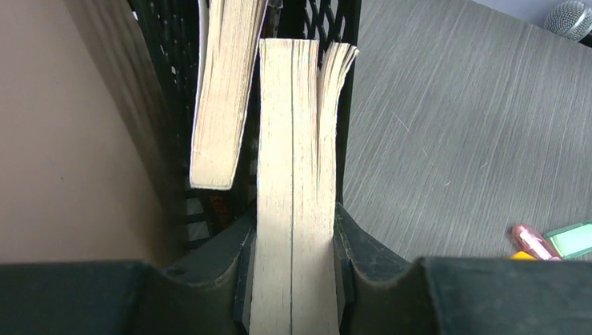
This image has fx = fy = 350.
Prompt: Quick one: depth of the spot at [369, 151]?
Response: about 13.8 inches

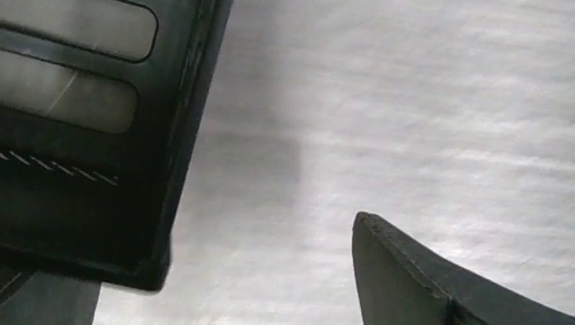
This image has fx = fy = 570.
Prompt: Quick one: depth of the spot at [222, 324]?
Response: about 8.1 inches

